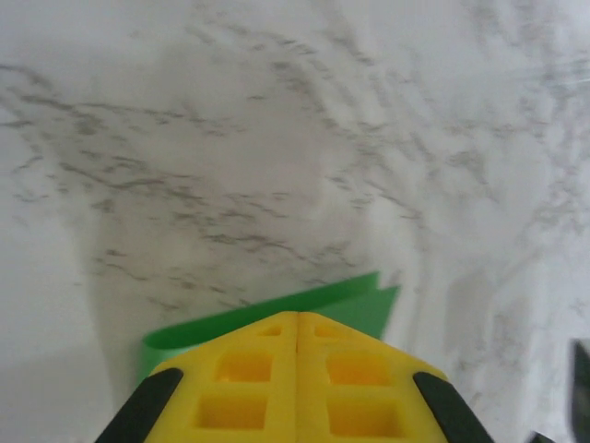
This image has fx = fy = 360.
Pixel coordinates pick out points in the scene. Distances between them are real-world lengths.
Point (39, 241) and point (221, 148): distance? -> 4.7 centimetres
What is the Euclidean distance between point (363, 269) and point (55, 60)? -> I get 11.7 centimetres.
I'd like the distance from the camera to point (132, 227). -> That's 8.6 centimetres.
I want to know how far point (363, 269) is from the camera. -> It's roughly 14.5 centimetres from the lens.
Camera-wise, point (372, 129) or point (550, 235), which is closer? -> Closer: point (372, 129)
which of point (221, 148) and point (55, 60) does the camera see from farther away -> Point (221, 148).
Based on this photo, what's the distance between point (372, 129) and point (132, 227)? -> They're about 9.2 centimetres apart.
Let me know the depth of point (39, 241). -> I'd say 7.4 centimetres.
